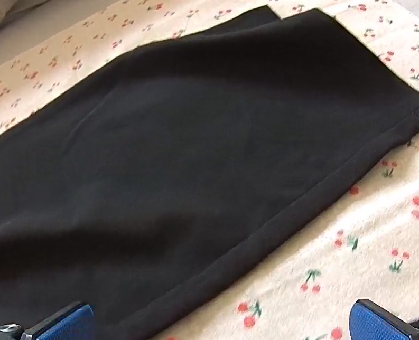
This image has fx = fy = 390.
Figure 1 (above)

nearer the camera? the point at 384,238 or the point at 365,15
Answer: The point at 384,238.
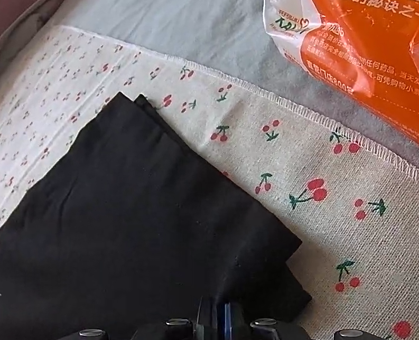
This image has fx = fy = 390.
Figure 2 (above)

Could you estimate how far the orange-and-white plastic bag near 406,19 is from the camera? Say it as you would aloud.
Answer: Thirteen centimetres.
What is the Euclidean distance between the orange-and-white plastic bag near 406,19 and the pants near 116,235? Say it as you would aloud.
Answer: Nineteen centimetres.
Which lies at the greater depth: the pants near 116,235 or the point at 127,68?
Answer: The point at 127,68.
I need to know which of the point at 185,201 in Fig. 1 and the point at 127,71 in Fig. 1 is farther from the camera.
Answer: The point at 127,71 in Fig. 1.
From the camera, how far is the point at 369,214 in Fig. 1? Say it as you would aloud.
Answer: Twenty-one centimetres.
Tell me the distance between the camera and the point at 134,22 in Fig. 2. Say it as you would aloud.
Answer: Forty-three centimetres.
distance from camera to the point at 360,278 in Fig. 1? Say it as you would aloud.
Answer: Nineteen centimetres.
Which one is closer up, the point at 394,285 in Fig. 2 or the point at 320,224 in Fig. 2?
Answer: The point at 394,285 in Fig. 2.
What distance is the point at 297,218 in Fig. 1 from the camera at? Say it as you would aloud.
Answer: Twenty-two centimetres.
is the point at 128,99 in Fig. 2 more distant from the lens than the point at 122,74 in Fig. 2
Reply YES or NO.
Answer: NO.
